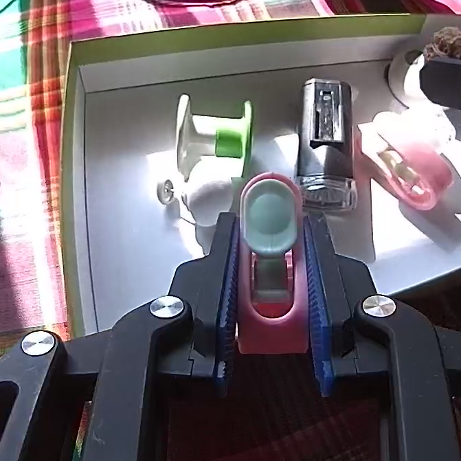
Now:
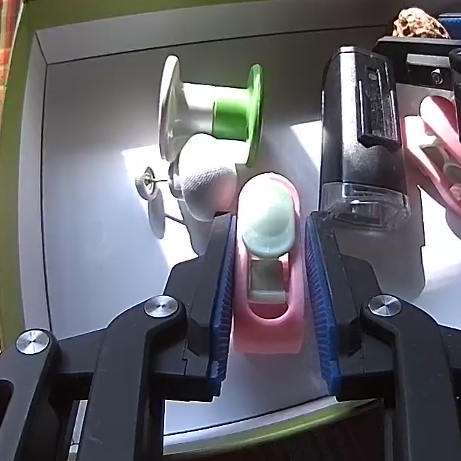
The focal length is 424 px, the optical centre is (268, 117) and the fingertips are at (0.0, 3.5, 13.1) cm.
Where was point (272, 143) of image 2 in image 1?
[260, 155]
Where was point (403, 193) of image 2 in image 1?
[349, 180]
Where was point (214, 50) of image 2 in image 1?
[218, 84]
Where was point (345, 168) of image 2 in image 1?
[307, 166]
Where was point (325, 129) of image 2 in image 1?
[299, 139]
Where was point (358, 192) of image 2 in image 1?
[312, 181]
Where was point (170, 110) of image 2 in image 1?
[184, 136]
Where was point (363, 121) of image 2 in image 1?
[315, 129]
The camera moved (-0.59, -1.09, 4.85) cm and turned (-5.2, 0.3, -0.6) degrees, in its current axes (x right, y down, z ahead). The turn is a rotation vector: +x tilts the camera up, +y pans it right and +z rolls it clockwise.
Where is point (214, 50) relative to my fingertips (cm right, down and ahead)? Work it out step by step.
Match in image 1: (218, 84)
Lens distortion: small
Without the rotation = (218, 84) rotated by (5.2, -0.3, 0.6) degrees = (216, 44)
Shift in y = 44 - 50 = -6 px, too small to triangulate
Depth ≈ 17.4 cm
Right of the camera = (x - centre x) * depth / focal length = (214 - 268) * 17.4 / 424 = -2.2 cm
Down from the camera = (y - centre y) * depth / focal length = (50 - 117) * 17.4 / 424 = -2.7 cm
Offset = (right, down, depth) - fingertips = (-2.2, -2.7, 17.4) - (0.0, 3.5, 13.1) = (-2.2, -6.2, 4.3) cm
Is that point where the fingertips would close? no
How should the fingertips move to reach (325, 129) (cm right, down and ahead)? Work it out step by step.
Match in image 1: (299, 139)
Lens distortion: small
Without the rotation = (299, 139) rotated by (5.2, -0.3, 0.6) degrees = (297, 101)
Shift in x = 297 - 325 = -28 px
Pixels from centre = 297 - 268 = 29 px
Depth = (focal length * move right - pixels from centre * move ahead) / shift = (424 * (-0.59) - 29 * 4.85) / (-28) = (-250.16 - 140.65) / (-28) = -390.81 / (-28) = 14.0 cm
Right of the camera = (x - centre x) * depth / focal length = (325 - 268) * 14.0 / 424 = 1.9 cm
Down from the camera = (y - centre y) * depth / focal length = (129 - 117) * 14.0 / 424 = 0.4 cm
Offset = (right, down, depth) - fingertips = (1.9, 0.4, 14.0) - (0.0, 3.5, 13.1) = (1.9, -3.1, 0.9) cm
Is that point where the fingertips would close? no
